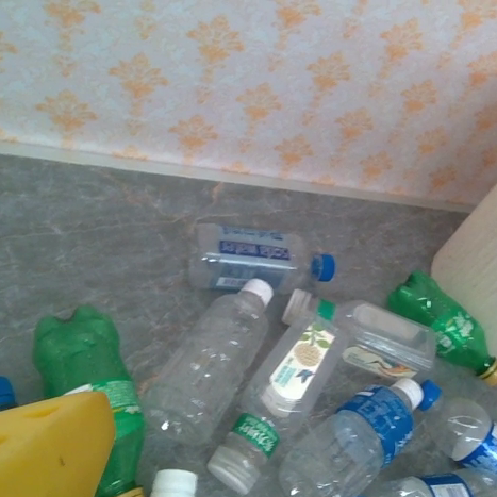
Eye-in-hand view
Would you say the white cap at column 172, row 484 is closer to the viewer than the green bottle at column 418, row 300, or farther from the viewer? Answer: Closer.
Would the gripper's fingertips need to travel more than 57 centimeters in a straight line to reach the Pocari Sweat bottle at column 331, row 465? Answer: Nope.
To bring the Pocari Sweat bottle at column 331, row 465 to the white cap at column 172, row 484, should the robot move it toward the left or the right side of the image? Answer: Left.
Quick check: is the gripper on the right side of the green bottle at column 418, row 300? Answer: Nope.
